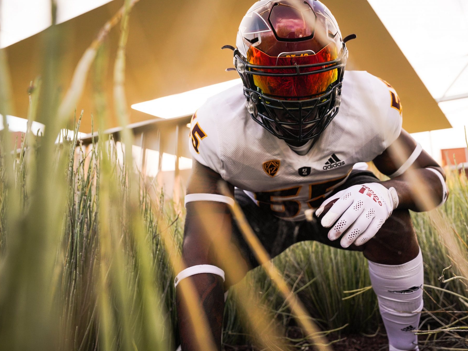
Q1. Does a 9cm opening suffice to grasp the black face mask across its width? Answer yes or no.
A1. No.

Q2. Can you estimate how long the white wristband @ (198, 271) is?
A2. 9.9cm.

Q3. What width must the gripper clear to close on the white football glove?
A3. 12.0cm.

